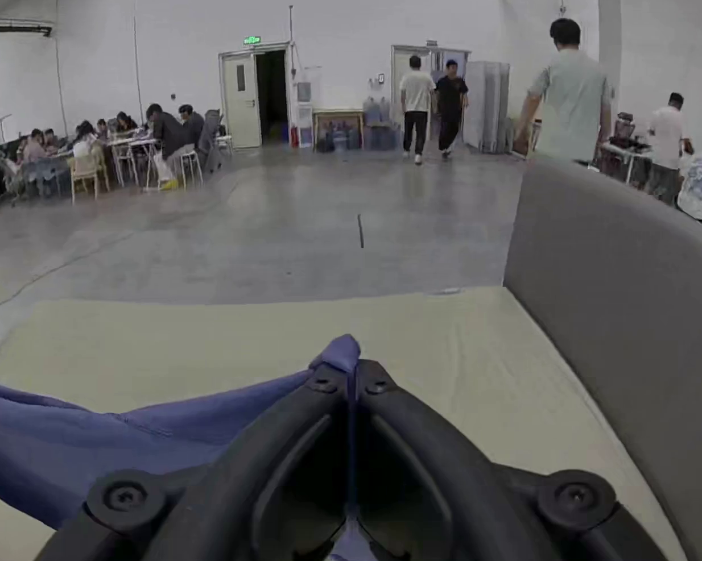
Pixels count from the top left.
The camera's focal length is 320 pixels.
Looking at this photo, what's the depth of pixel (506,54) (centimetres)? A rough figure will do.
around 549 cm
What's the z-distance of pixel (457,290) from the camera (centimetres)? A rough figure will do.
around 113 cm
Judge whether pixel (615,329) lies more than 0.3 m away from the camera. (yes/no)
yes
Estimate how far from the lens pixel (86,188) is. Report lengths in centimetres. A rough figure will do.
around 406 cm
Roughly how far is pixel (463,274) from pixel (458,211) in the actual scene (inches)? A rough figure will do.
around 51 in
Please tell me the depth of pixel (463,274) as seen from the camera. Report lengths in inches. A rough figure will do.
around 84 in
